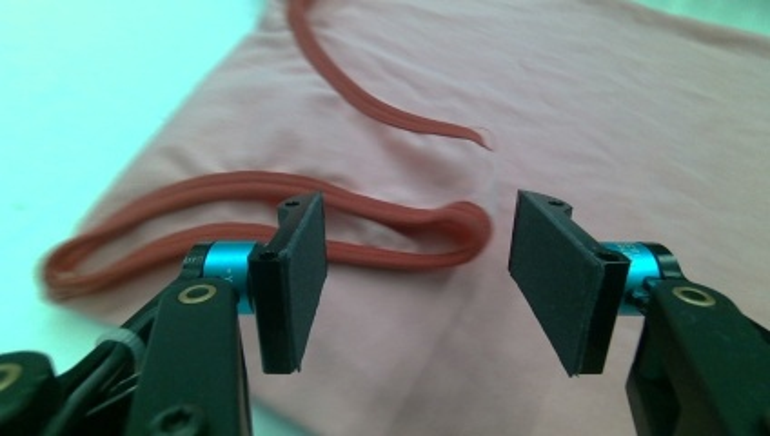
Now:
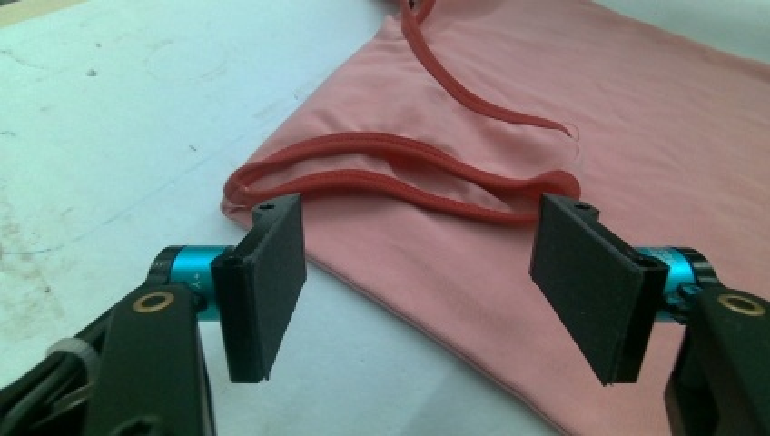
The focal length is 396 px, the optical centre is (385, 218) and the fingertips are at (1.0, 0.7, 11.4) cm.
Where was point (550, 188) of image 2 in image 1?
[455, 226]
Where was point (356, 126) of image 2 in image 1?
[217, 165]
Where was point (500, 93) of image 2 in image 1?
[409, 86]
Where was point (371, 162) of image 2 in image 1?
[240, 210]
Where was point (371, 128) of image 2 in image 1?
[236, 165]
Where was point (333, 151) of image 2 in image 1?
[189, 203]
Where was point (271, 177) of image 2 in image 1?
[108, 248]
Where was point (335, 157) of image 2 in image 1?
[192, 209]
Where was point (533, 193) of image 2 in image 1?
[439, 229]
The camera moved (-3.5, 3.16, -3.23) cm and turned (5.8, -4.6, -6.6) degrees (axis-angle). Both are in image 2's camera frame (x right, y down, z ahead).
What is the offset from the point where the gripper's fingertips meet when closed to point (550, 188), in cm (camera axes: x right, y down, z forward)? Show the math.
Match in image 1: (455, 226)
Lens distortion: small
Corrected for the turn = (455, 226) rotated by (-5.8, 4.6, 6.6) degrees = (485, 277)
Disparity in y = 277 - 188 = 89 px
Pixels from centre = 277 - 218 = 59 px
Depth = (focal length × move down - pixels from centre × move ahead) / disparity = (396 × 3.16 - 59 × (-3.23)) / 89 = (1251.36 - (-190.57)) / 89 = 1441.93 / 89 = 16.2 cm
Right of the camera = (x - centre x) × depth / focal length = (550 - 385) × 16.2 / 396 = 6.8 cm
Down from the camera = (y - centre y) × depth / focal length = (188 - 218) × 16.2 / 396 = -1.2 cm
Offset = (right, down, depth) - fingertips = (6.8, -1.2, 16.2) - (1.0, 0.7, 11.4) = (5.8, -1.9, 4.8) cm
Is that point where the fingertips would close? no
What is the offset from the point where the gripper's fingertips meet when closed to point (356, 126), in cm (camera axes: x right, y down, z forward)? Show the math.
Match in image 1: (217, 165)
Lens distortion: small
Corrected for the turn = (217, 165) rotated by (-5.8, 4.6, 6.6) degrees = (259, 190)
Disparity in x = 259 - 356 = -97 px
Pixels from centre = 259 - 385 = -126 px
Depth = (focal length × move right - pixels from centre × move ahead) / disparity = (396 × (-3.5) - (-126) × (-3.23)) / (-97) = (-1386 - 406.98) / (-97) = -1792.98 / (-97) = 18.5 cm
Right of the camera = (x - centre x) × depth / focal length = (356 - 385) × 18.5 / 396 = -1.4 cm
Down from the camera = (y - centre y) × depth / focal length = (126 - 218) × 18.5 / 396 = -4.3 cm
Offset = (right, down, depth) - fingertips = (-1.4, -4.3, 18.5) - (1.0, 0.7, 11.4) = (-2.4, -5.0, 7.1) cm
Is that point where the fingertips would close? no
